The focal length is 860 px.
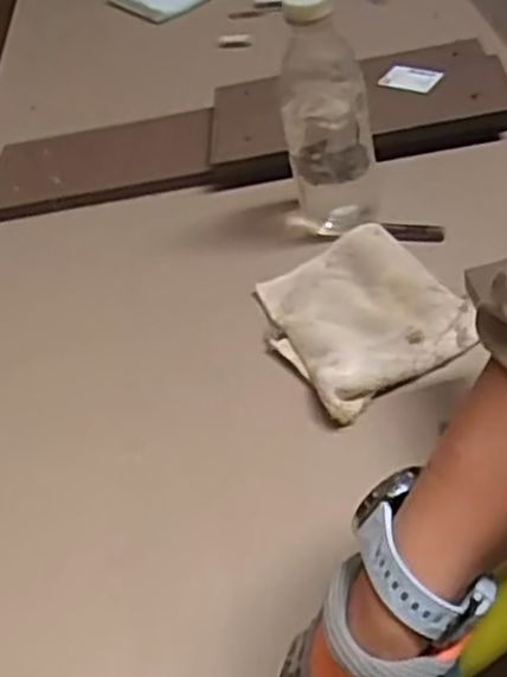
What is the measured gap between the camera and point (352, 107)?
0.728 m

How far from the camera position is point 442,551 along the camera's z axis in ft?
1.140

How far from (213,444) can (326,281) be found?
6.78 inches

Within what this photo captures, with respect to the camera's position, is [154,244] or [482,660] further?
[154,244]

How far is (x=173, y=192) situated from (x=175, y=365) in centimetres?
23.4

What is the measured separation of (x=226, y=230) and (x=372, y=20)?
0.463m

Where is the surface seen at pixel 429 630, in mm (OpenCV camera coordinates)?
(68, 110, 345)

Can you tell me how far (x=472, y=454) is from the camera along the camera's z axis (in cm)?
34.0

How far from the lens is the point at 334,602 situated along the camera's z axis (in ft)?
1.238

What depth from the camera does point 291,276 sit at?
2.450 feet

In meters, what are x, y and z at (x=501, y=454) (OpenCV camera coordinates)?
(0.095, 0.044, 0.332)

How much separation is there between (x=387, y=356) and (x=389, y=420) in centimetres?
5.1

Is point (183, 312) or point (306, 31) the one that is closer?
point (306, 31)

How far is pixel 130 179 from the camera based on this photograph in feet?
2.965

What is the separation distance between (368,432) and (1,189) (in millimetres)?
526

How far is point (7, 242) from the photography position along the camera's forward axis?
35.14 inches

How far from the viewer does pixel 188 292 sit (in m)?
0.792

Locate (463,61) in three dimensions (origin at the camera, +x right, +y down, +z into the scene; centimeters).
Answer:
(23.2, -30.5, 90.2)

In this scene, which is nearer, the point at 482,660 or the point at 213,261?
the point at 482,660

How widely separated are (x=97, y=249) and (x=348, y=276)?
10.51 inches

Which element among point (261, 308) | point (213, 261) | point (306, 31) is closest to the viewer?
point (306, 31)

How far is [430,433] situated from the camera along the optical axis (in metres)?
0.622

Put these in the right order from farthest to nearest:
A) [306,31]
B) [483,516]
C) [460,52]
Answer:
[460,52], [306,31], [483,516]
